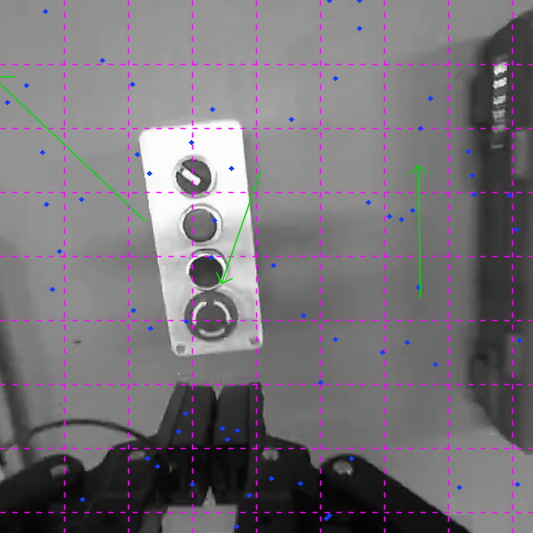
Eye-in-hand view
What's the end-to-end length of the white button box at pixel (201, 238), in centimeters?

Approximately 16.5 centimeters.

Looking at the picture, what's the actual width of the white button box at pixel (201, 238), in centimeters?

Approximately 7.0 centimeters.

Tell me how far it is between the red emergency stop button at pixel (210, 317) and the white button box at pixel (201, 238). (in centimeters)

Approximately 5.6 centimeters.

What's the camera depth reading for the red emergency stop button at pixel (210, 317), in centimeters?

Approximately 30.7 centimeters.

